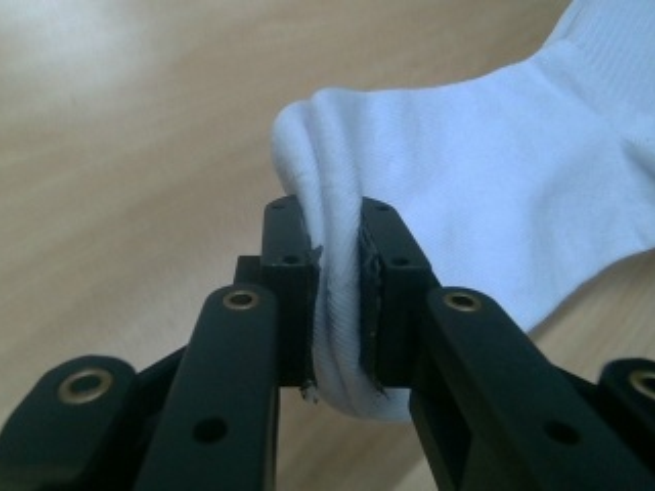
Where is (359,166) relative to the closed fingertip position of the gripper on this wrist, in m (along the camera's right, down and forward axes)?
(0.012, -0.018, 0.019)

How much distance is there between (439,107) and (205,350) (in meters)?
0.123

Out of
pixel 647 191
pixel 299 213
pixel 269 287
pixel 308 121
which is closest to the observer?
pixel 269 287

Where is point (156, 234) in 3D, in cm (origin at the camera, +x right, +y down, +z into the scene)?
(-6.5, -0.4, 16.5)

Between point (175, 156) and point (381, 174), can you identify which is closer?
point (381, 174)

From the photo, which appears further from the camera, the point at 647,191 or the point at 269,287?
the point at 647,191

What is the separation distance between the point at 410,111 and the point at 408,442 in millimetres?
107

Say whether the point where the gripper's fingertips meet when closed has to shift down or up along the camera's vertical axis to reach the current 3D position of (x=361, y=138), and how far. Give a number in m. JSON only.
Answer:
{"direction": "up", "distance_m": 0.027}

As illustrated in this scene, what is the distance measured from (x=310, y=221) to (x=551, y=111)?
4.64 inches

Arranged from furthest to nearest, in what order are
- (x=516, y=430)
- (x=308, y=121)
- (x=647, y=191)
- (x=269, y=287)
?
(x=647, y=191) > (x=308, y=121) > (x=269, y=287) > (x=516, y=430)

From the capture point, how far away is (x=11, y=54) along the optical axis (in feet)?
0.643

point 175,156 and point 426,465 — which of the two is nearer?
point 426,465

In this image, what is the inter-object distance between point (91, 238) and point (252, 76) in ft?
0.350

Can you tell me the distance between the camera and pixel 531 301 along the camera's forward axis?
0.129m

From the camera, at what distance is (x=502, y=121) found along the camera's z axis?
0.531ft

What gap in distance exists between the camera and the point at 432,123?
0.484 feet

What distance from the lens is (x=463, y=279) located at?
4.83 inches

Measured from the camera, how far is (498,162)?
148 millimetres

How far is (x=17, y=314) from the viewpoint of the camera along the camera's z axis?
0.143m

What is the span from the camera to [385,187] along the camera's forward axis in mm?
127

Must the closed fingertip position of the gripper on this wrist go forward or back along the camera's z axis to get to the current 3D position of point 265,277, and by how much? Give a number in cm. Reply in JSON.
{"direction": "back", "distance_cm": 2.6}

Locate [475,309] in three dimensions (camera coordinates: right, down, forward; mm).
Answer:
(24, 11, 75)

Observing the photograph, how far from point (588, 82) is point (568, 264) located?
0.083 m

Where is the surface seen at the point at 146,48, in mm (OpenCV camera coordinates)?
(-88, -96, 209)

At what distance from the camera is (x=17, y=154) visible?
17.2 centimetres

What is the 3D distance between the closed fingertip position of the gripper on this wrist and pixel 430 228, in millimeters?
36
